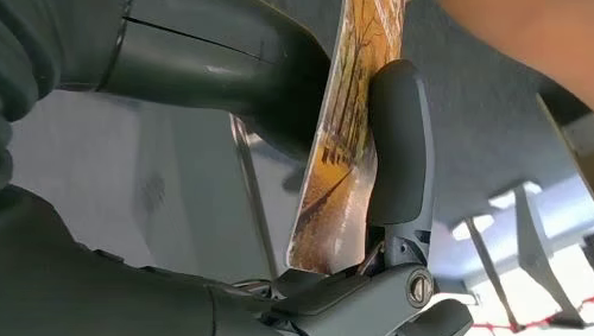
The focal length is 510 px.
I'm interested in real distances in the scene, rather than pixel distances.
Could you work out the distance between the point at <479, 139> and the point at <119, 219>?
1.71 meters.

From the camera, how far is the point at <119, 219>?
2.26 meters.

depth of the point at <115, 162>
1.92 meters.

How much more remote from the camera is the point at <488, 311> than the point at <547, 272>?
1.78 meters.

How far away does the point at <149, 213> sit from the point where this was shot?
1.20 meters.

What's the range from the camera to the point at <479, 139>?
2.49 meters.

Please compute the straight-line distance between the point at <547, 272> and the point at <488, 311>.
1.96 meters.

